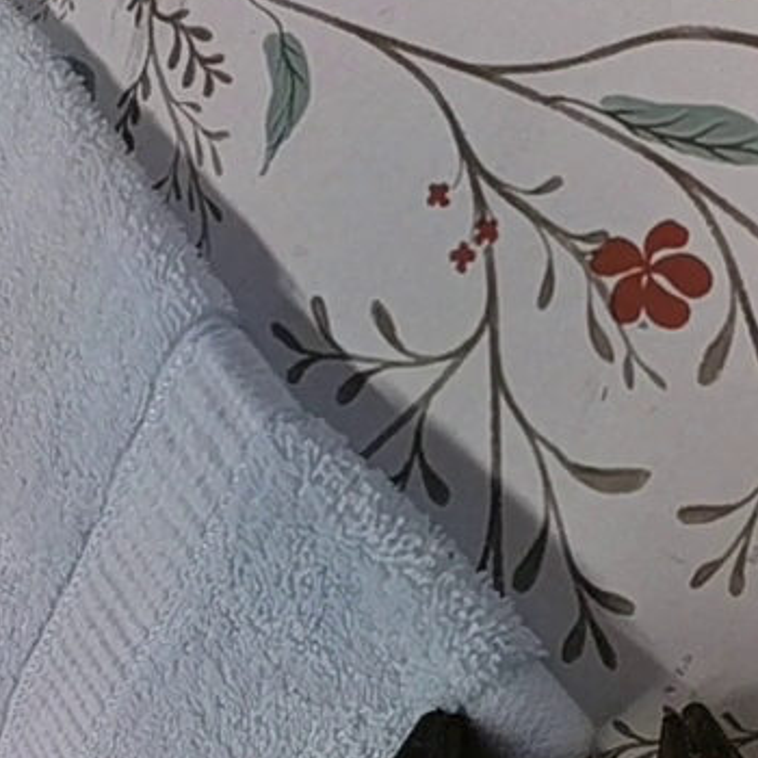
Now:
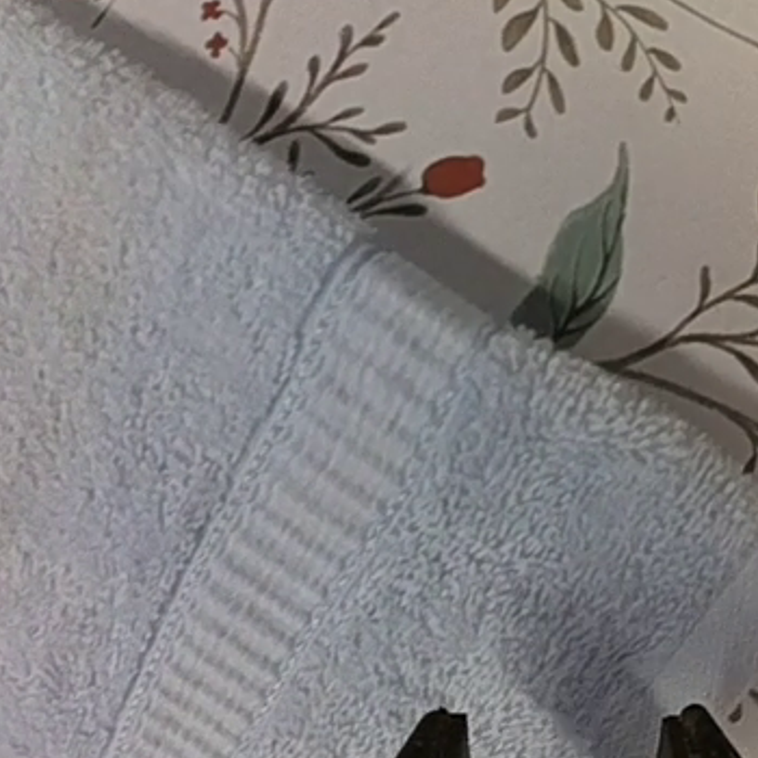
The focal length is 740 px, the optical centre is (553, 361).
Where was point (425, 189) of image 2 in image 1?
out of view
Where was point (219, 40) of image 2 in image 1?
out of view
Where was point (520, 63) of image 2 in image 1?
out of view
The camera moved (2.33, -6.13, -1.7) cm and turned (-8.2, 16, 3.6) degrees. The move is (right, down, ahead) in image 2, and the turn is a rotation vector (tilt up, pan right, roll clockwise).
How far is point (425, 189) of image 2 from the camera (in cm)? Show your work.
Same point in image 1: out of view, so can't triangulate
Depth: about 10.9 cm
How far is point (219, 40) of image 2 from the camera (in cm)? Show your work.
Same point in image 1: out of view, so can't triangulate
Depth: about 10.6 cm
